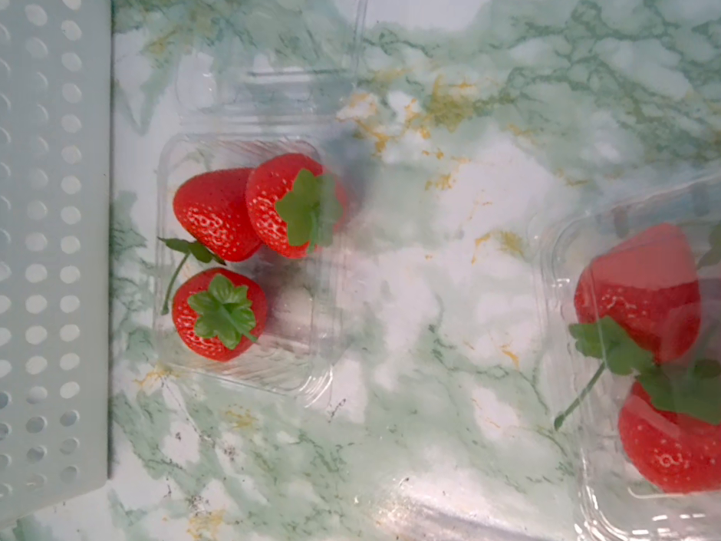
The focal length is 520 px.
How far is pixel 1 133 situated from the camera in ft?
0.94

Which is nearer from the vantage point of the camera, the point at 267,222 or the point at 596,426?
the point at 596,426

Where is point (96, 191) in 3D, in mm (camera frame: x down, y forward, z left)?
(-37, 326, 138)

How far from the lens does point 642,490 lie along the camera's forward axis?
16.1 centimetres

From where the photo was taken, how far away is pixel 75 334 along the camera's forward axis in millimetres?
313

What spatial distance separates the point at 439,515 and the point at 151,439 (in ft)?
0.62

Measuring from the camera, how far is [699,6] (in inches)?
6.36

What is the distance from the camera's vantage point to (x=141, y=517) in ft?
1.08

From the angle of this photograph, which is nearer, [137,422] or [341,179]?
[341,179]

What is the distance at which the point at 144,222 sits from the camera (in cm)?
32.2

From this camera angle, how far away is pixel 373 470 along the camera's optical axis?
0.752ft

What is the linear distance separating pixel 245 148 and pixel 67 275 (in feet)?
0.38

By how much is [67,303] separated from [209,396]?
8.5cm

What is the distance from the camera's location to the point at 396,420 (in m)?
0.22

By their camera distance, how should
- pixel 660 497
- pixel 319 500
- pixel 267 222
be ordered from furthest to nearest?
pixel 319 500 > pixel 267 222 > pixel 660 497

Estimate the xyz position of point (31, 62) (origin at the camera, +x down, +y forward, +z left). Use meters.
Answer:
(-0.090, 0.302, 0.151)

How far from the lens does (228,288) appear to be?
0.25 metres

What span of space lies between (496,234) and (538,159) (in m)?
0.03

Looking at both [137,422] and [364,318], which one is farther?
[137,422]

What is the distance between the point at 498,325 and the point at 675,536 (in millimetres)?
96

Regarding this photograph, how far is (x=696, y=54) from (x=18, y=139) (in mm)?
299

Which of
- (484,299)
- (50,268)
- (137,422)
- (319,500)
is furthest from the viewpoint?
(137,422)

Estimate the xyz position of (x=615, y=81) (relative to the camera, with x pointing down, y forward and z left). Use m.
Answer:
(-0.063, 0.176, -0.091)
